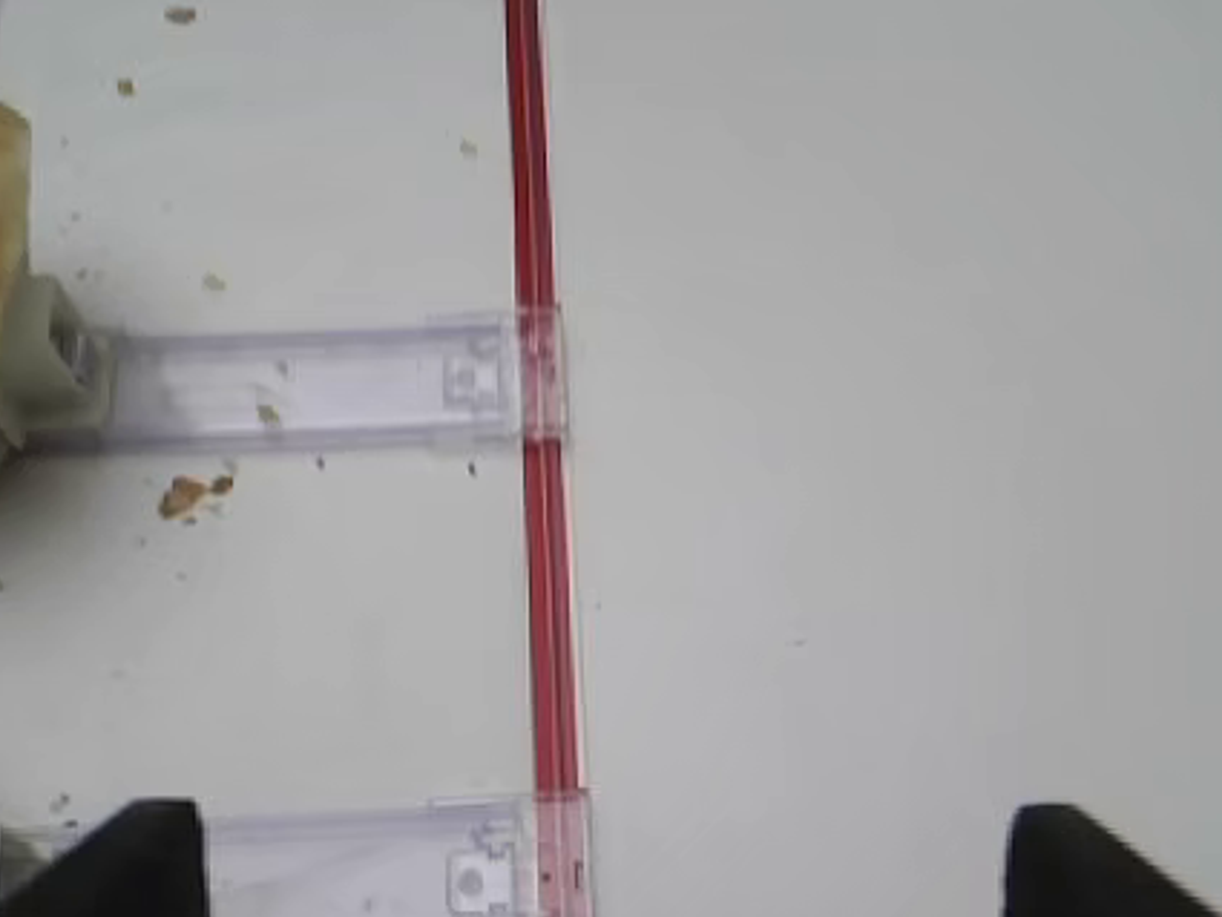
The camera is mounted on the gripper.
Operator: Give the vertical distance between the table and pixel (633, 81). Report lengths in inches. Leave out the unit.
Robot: 0.0
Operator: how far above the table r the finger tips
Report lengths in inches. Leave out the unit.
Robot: 7.9
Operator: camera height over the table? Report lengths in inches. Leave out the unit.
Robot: 12.7
